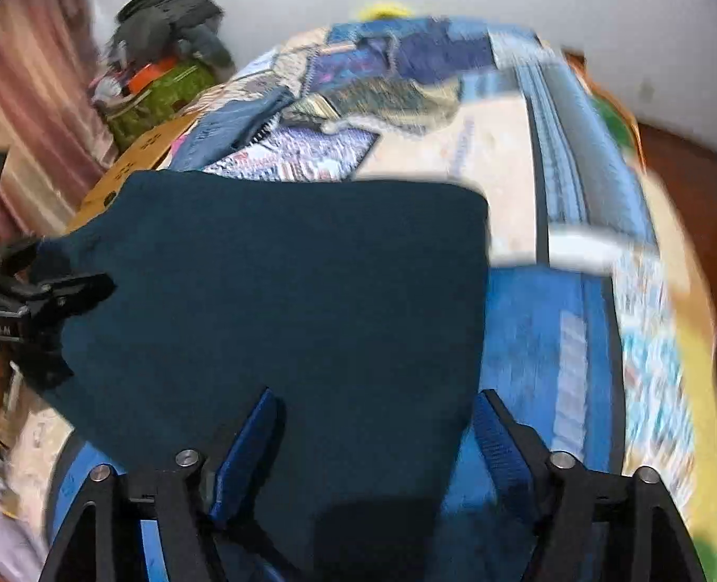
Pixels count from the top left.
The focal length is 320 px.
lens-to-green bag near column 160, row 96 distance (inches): 46
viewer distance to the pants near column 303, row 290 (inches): 6
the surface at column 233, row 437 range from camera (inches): 3
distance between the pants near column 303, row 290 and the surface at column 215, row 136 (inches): 18
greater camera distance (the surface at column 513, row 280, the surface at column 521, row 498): surface at column 513, row 280
